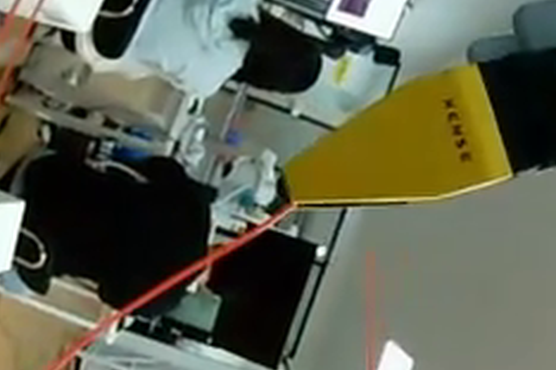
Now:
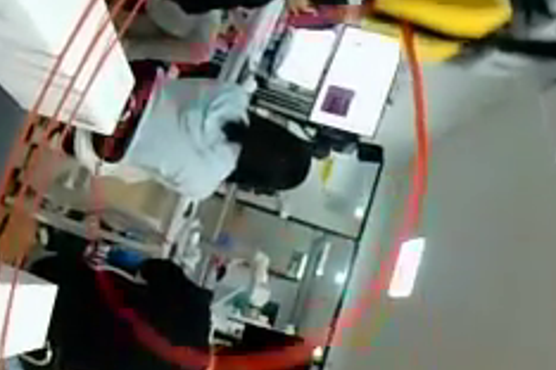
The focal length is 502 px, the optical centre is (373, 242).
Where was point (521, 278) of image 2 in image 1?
[531, 196]
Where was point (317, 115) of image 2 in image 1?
[333, 14]
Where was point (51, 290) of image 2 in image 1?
[17, 208]
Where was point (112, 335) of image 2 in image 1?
[108, 236]
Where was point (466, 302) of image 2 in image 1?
[474, 214]
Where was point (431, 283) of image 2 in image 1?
hidden
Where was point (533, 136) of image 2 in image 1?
out of view
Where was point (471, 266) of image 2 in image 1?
hidden
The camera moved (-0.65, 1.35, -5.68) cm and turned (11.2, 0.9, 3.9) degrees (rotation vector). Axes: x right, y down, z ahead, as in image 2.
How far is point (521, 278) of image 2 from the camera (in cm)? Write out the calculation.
Same point in image 1: (531, 196)
Lens distortion: too large to triangulate
Depth ≈ 303.5 cm
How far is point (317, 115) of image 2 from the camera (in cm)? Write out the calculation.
Same point in image 1: (333, 14)
Lens distortion: too large to triangulate
Depth ≈ 250.0 cm
